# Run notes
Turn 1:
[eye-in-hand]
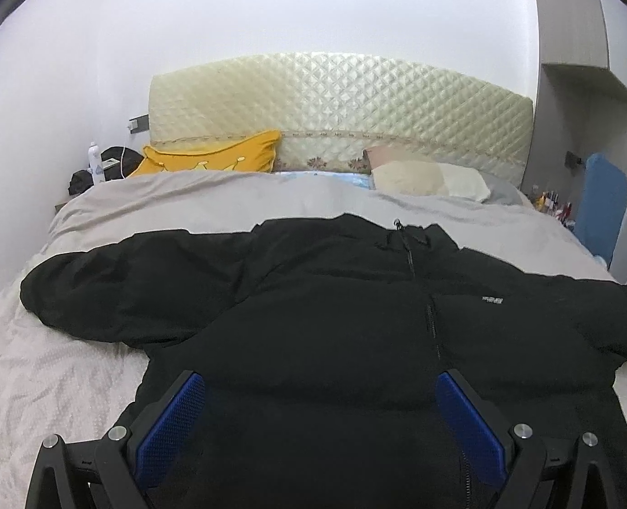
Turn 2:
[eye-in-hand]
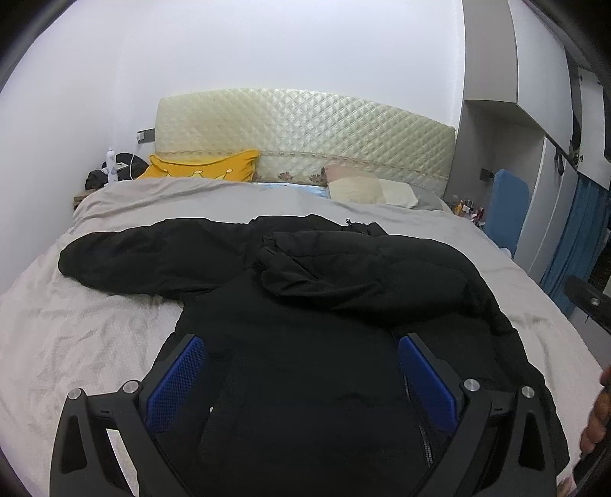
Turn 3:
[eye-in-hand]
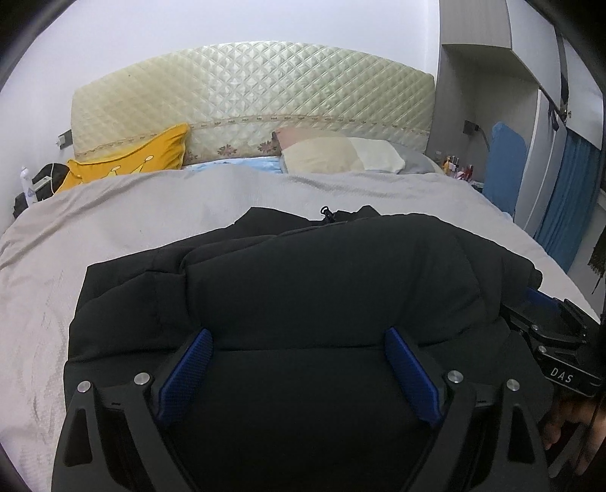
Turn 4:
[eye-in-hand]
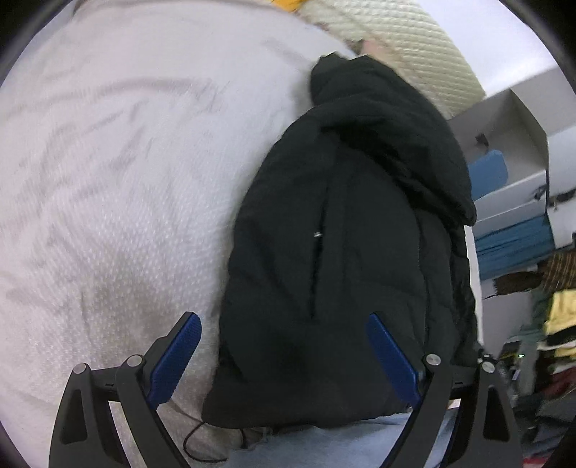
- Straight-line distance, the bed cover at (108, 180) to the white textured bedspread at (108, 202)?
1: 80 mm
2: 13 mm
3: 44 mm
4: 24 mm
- 4
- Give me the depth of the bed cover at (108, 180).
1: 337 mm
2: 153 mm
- 2
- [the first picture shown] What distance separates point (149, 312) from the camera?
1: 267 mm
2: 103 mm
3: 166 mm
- 1
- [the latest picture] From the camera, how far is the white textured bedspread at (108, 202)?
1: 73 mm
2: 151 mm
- 2
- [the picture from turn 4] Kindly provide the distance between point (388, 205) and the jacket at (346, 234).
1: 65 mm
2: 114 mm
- 2
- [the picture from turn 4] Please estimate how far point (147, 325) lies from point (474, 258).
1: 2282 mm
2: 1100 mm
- 2
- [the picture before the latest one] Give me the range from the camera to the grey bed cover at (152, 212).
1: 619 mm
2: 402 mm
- 2
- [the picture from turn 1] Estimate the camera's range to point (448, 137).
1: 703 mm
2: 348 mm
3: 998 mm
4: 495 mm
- 3
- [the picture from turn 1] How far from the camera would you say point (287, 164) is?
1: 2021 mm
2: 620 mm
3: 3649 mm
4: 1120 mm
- 4
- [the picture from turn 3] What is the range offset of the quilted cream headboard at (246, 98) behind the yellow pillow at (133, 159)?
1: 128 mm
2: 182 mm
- 1
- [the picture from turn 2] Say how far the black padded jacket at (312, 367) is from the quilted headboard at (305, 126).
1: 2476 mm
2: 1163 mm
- 2
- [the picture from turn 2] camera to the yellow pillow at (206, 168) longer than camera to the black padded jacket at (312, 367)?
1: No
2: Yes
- 2
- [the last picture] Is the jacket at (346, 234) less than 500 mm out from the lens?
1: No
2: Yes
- 2
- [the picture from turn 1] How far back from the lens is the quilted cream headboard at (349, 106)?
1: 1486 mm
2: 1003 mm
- 2
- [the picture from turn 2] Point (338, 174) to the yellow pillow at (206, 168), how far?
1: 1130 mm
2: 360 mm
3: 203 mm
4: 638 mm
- 4
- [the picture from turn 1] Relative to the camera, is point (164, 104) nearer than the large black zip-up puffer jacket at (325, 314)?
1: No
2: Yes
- 1
